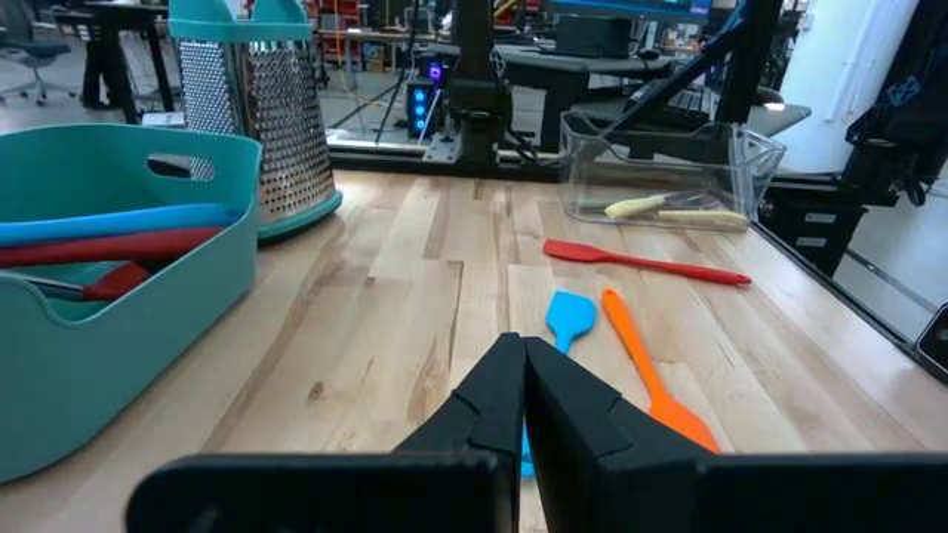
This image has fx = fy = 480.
| sideways alignment to the orange spatula | Right by 10.7 cm |
| the blue spoon at column 571, row 313 offset from the gripper tips along pointing direction | 25.9 cm |
| the blue spoon at column 571, row 313 lateral side vs the fingertips | Right |
| remaining end effector advance to the orange spatula | 15.5 cm |
